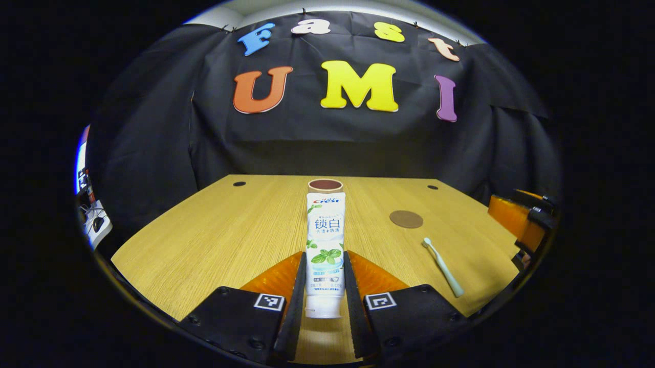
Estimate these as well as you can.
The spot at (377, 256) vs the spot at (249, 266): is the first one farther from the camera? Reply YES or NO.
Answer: YES.
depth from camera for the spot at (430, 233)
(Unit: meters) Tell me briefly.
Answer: From where the picture was taken, the spot at (430, 233) is about 0.298 m away.
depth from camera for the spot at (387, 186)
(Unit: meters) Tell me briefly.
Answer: In this image, the depth of the spot at (387, 186) is roughly 0.605 m.
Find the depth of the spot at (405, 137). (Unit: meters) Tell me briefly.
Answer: In camera coordinates, the spot at (405, 137) has a depth of 0.649 m.
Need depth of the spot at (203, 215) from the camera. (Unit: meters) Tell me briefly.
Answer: The spot at (203, 215) lies at roughly 0.330 m from the camera.
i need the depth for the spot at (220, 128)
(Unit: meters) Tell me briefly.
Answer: The spot at (220, 128) appears at a camera distance of 0.622 m.
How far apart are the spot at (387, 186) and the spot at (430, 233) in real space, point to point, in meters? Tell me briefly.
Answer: The spot at (387, 186) and the spot at (430, 233) are 0.330 m apart.
